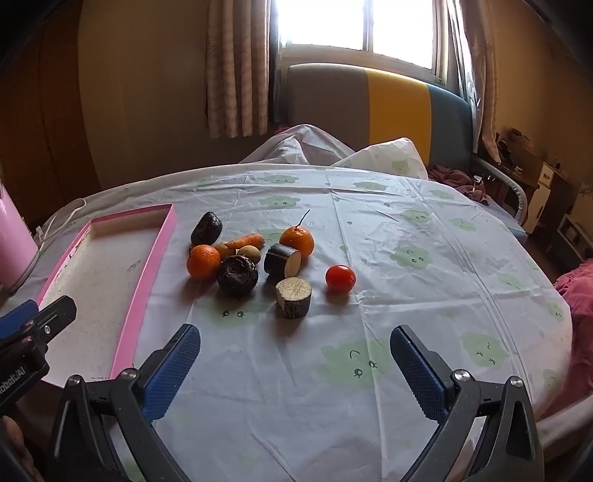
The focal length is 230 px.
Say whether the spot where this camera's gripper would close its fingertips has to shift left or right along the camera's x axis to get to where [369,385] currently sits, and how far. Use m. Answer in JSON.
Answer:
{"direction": "right", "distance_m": 0.058}

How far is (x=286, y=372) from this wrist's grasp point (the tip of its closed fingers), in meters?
0.065

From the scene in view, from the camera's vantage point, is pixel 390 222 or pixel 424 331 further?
pixel 390 222

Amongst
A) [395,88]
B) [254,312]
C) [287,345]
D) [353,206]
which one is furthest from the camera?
[395,88]

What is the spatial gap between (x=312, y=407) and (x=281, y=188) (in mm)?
363

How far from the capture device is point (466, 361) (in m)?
0.158

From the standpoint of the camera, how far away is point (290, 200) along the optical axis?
378 mm

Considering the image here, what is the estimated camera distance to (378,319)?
204mm

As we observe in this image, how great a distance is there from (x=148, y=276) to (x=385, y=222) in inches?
13.25

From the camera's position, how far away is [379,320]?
20.3 centimetres

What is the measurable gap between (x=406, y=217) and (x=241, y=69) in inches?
38.72

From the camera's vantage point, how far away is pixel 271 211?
35.2 cm

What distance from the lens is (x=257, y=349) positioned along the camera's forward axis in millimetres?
181

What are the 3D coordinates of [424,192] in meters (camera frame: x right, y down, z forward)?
(0.286, -0.146, 0.430)

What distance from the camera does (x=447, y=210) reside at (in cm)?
38.1

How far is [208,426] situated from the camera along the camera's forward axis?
0.126m

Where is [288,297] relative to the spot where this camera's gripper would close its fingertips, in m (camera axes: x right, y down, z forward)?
(-0.006, -0.003, 0.066)

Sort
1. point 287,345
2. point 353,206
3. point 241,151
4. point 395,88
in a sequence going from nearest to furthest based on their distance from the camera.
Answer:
1. point 287,345
2. point 353,206
3. point 395,88
4. point 241,151

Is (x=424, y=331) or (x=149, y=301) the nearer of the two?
(x=424, y=331)

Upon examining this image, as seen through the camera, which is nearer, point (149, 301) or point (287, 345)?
point (287, 345)

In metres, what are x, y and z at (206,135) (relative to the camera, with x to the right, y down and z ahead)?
(-0.503, -0.705, 1.096)

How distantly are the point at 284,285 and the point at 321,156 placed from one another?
2.265 ft

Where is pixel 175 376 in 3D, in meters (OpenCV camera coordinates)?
(-0.051, 0.050, 0.078)

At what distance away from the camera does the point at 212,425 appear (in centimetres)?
12.7

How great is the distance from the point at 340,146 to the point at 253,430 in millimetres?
840

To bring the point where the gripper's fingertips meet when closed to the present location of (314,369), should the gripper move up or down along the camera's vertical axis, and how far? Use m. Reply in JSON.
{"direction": "down", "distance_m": 0.052}

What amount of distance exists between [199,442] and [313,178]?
0.462 meters
